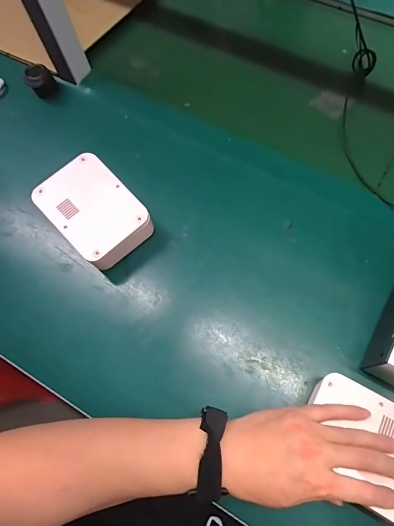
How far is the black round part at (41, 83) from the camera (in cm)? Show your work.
Edges: (27, 66), (54, 96)
Real size: about 6.6 cm
Apparent size = sqrt((54 - 27)^2 + (96 - 66)^2) = 40 px
Focal length: about 330 px
Distance from the camera = focal length * real size / apparent size = 330 * 6.6 / 40 = 54.5 cm
